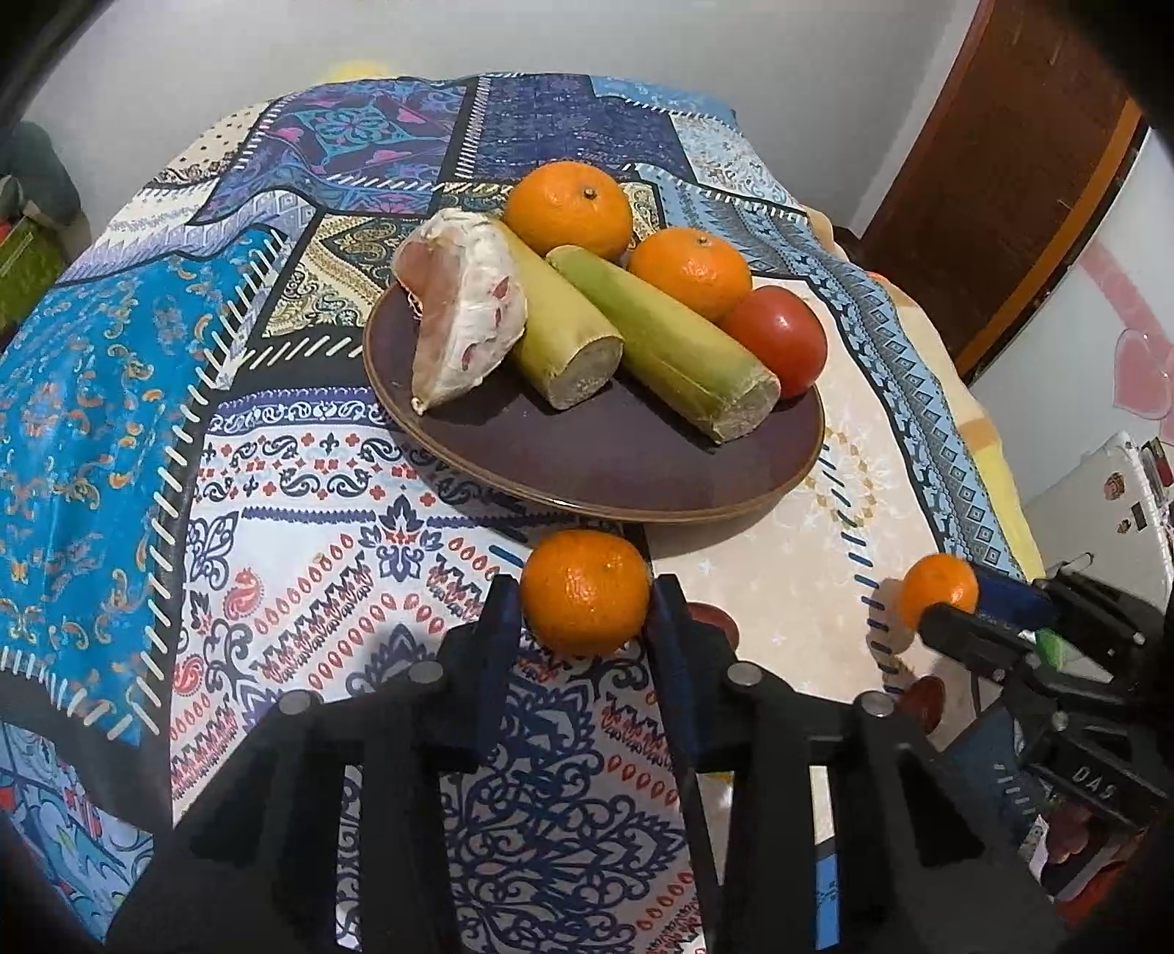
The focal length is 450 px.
Using the tomato at x=772, y=323 as the origin, is the small orange at x=585, y=581 up or down along the image's vertical axis? Return JSON.

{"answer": "down"}

Is the small orange at x=585, y=581 narrow enough for the robot's fingers, which open to 6 cm? Return JSON.

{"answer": true}

Going by the image alone, is the small orange at x=585, y=581 on the right or the left of the patterned cloth at x=271, y=541? Return JSON.

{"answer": "right"}

To end up at the tomato at x=772, y=323, does the small orange at x=585, y=581 have to move farther from the camera or closer to it? Return JSON.

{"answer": "farther"}

The tomato at x=772, y=323 is the destination. Which way should the patterned cloth at x=271, y=541 be pushed: left or right? Return JSON.

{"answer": "right"}

If the robot picked up the patterned cloth at x=271, y=541, would it need to carry it left or right to reach the dark plate at x=617, y=455? Return JSON.

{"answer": "right"}

